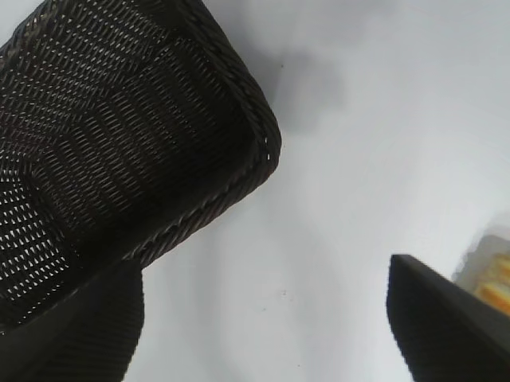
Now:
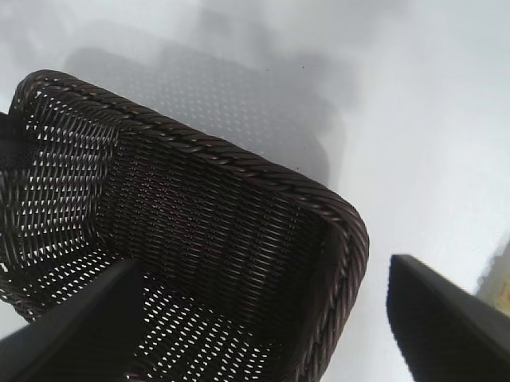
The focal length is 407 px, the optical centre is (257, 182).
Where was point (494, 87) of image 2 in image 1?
[465, 87]
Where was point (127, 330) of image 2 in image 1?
on the gripper
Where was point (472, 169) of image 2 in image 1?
[444, 167]
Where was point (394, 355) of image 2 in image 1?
[370, 351]
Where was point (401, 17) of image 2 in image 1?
[375, 17]
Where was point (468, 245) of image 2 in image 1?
[440, 242]
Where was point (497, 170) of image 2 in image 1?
[468, 168]
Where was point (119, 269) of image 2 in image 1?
on the gripper
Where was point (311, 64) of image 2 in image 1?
[288, 62]
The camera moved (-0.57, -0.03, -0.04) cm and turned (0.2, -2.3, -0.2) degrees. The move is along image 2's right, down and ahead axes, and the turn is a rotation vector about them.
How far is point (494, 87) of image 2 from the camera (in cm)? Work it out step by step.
Same point in image 1: (465, 87)
Lens distortion: small
With the camera's turn undone = (465, 87) rotated by (-0.2, 2.3, 0.2) degrees = (486, 87)
Parallax in x = 486 - 494 = -8 px, too small to triangulate
Depth ~ 29.4 cm
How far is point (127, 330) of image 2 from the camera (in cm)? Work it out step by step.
Same point in image 1: it moves with the camera, so can't triangulate
Depth ~ 10.9 cm
